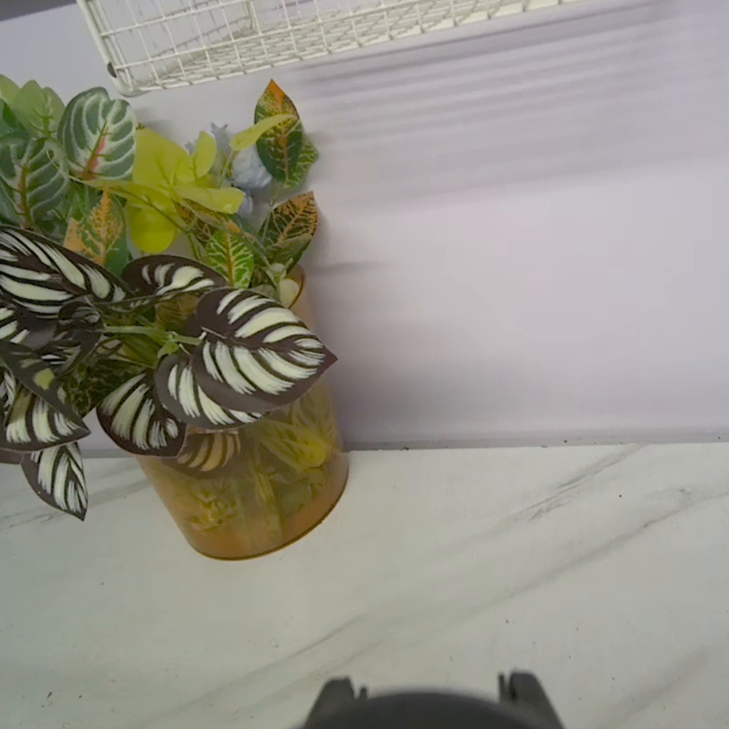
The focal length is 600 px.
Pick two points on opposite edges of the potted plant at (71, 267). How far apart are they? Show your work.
Real size ≈ 25.8 cm
Edge pixels: (66, 511), (75, 96)
Size in the image = √((75 − 66)² + (511 − 96)²) = 415 px
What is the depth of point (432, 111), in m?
0.417
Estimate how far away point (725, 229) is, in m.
0.419
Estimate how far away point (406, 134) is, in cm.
42.8
